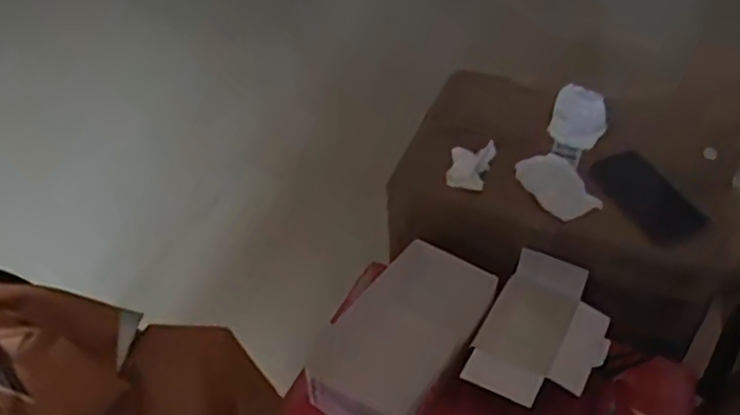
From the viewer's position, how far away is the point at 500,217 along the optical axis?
2.810ft

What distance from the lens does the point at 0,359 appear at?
1.481ft

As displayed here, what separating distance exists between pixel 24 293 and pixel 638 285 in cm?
66.1

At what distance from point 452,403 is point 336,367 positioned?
201 millimetres

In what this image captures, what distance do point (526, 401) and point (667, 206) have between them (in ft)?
1.08

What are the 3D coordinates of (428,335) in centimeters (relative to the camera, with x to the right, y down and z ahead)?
(8.0, 17.2, 92.1)

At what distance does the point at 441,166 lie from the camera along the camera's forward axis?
2.886ft

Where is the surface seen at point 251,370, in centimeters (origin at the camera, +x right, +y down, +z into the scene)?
(-8.5, 11.9, 50.8)

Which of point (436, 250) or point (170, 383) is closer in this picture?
point (170, 383)

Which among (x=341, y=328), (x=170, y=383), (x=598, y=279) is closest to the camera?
(x=170, y=383)

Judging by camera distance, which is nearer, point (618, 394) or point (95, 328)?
point (95, 328)

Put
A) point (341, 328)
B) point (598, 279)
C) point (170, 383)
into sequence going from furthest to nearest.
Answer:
point (341, 328)
point (598, 279)
point (170, 383)

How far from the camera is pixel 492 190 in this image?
0.86m

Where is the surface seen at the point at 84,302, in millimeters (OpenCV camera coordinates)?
(-194, 67, 497)

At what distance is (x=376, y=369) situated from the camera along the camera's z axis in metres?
0.93

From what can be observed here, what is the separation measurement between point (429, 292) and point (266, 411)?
436 millimetres

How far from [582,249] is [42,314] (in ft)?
1.93

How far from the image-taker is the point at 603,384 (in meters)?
0.86

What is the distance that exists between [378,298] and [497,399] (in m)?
0.22

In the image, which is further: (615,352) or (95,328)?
(615,352)

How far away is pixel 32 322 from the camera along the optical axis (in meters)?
0.47

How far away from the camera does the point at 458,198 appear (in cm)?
86.9

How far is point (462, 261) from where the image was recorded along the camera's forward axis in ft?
2.94
